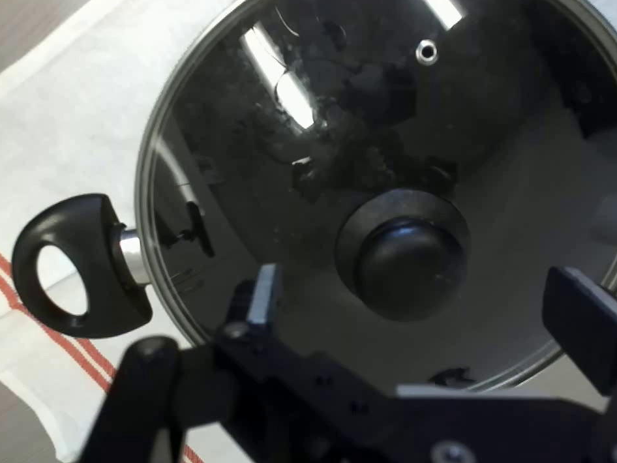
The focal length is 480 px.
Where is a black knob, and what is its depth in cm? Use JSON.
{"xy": [411, 256], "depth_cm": 19.3}
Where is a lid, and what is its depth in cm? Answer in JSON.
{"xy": [400, 144], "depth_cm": 20.1}
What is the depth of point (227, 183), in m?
0.22
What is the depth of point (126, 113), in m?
0.32
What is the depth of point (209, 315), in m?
0.25
